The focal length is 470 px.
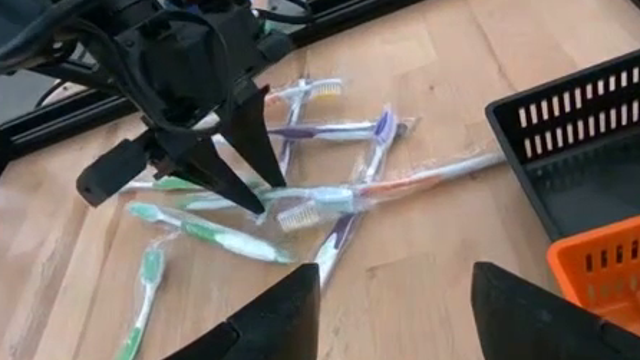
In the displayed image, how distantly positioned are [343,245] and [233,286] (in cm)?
8.8

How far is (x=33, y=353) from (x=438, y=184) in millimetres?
347

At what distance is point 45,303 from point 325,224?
265mm

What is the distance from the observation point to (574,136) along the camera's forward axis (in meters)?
0.292

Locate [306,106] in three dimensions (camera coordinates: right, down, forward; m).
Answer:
(-0.012, -0.070, 0.453)

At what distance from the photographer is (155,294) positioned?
1.204 feet

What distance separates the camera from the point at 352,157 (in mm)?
382

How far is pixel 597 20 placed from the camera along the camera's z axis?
37.1cm

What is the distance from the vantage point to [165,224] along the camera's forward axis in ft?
1.379

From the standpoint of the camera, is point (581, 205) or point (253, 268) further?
point (253, 268)

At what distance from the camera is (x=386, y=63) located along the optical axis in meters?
0.446

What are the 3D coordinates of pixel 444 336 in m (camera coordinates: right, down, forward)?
(0.070, 0.088, 0.254)

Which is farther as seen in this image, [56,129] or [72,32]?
[56,129]

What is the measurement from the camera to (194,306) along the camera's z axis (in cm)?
34.3

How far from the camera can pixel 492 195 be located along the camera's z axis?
0.302 metres

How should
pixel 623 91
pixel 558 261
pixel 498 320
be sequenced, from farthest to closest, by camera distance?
pixel 623 91 → pixel 558 261 → pixel 498 320

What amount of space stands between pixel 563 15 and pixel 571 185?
191 millimetres

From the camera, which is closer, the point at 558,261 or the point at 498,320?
the point at 498,320

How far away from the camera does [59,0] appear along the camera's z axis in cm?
23.6

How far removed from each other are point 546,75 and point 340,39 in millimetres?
228

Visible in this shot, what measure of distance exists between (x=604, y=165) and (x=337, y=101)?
23.5 cm

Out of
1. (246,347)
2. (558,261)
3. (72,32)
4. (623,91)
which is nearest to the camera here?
(246,347)

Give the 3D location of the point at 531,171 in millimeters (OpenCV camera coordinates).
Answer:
(141, -6, 300)
